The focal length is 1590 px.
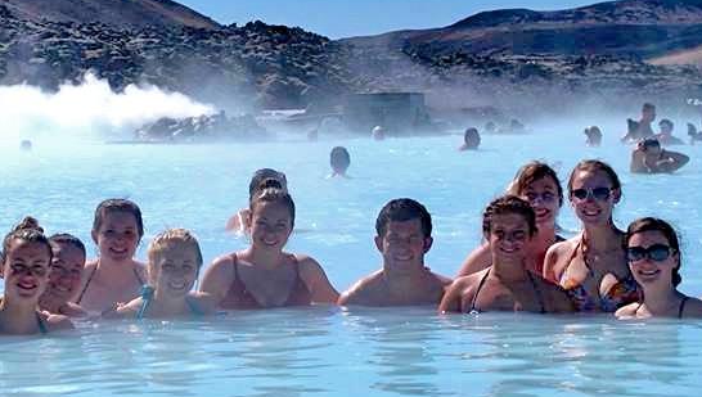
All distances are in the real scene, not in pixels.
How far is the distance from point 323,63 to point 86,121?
12561mm

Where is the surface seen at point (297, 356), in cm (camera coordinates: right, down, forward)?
(-20, 60, 600)

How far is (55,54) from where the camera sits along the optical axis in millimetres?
46100

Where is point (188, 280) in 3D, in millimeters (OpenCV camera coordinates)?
(-681, 345, 6641)

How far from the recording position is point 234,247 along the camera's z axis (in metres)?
11.3

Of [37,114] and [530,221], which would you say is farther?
[37,114]

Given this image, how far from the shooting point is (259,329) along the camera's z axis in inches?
264

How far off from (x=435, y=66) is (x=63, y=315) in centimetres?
4737

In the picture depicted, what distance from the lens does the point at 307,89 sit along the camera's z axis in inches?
1718

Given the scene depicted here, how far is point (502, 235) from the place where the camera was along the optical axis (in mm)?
6394

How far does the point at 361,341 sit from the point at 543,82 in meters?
44.1

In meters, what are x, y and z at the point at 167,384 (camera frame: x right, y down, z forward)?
(-0.62, 0.63, 5.33)

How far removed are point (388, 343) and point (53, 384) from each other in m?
1.50

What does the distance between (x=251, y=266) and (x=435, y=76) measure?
45.3 meters

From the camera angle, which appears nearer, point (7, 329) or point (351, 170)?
point (7, 329)

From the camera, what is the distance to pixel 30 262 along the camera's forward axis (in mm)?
5834

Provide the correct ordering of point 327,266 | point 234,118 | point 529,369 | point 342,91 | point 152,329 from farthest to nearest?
point 342,91 > point 234,118 > point 327,266 > point 152,329 > point 529,369

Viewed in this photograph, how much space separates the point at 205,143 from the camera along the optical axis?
3293cm

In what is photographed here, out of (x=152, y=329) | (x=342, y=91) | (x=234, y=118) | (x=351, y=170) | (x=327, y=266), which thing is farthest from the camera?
(x=342, y=91)

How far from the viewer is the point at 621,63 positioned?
56.9 m

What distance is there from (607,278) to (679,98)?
4119cm

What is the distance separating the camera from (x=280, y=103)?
43941mm

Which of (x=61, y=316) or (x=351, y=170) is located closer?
(x=61, y=316)
